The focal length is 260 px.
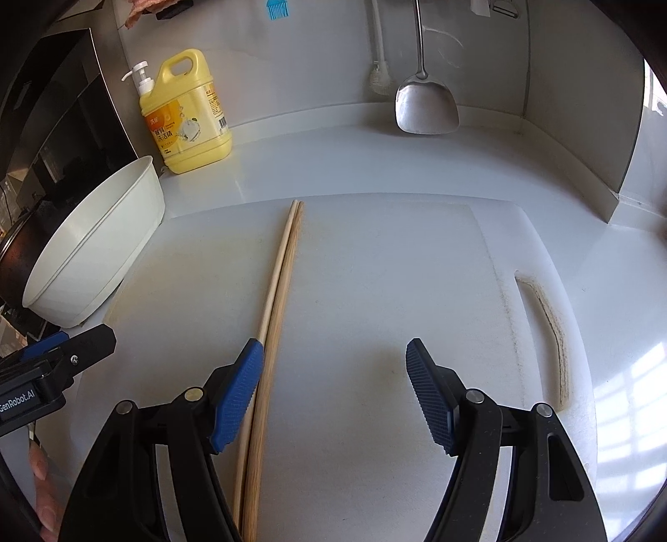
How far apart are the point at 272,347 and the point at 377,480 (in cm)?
9.0

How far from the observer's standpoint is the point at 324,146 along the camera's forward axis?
0.327m

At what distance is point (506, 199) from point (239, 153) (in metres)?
0.401

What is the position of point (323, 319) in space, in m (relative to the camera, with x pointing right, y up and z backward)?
(-0.007, -0.020, -0.146)

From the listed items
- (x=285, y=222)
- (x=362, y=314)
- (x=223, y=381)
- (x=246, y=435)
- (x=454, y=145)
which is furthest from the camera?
(x=454, y=145)

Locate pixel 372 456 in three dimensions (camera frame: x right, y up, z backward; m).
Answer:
(0.017, -0.078, -0.097)

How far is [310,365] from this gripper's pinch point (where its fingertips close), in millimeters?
15

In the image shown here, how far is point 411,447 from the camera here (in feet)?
0.319

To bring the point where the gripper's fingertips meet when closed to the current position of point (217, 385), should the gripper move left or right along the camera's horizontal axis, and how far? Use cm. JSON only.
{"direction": "left", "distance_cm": 4.4}

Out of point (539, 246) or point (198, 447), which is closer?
point (198, 447)

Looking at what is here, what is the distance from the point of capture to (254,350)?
0.349 feet

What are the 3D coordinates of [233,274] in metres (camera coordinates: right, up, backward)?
(-0.075, 0.007, -0.179)

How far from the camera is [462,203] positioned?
0.643 feet

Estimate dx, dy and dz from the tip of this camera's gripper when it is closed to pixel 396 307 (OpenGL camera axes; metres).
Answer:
(0.034, 0.023, -0.015)

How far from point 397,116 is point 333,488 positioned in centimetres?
41.0

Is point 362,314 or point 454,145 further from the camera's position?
point 454,145

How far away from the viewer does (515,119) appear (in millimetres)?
314

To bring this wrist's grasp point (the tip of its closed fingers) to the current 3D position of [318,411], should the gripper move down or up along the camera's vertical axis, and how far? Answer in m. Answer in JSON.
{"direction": "down", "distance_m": 0.025}

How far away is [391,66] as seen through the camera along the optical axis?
0.965ft

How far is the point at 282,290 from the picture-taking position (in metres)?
0.161

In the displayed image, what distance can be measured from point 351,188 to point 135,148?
1.504 ft

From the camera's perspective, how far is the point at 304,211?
0.699ft

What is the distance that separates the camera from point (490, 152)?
277 mm

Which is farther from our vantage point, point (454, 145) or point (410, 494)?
point (454, 145)

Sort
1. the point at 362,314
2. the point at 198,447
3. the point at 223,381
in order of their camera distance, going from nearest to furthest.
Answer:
1. the point at 198,447
2. the point at 223,381
3. the point at 362,314

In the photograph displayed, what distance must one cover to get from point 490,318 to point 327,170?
23.2 cm

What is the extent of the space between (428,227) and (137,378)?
9.60 inches
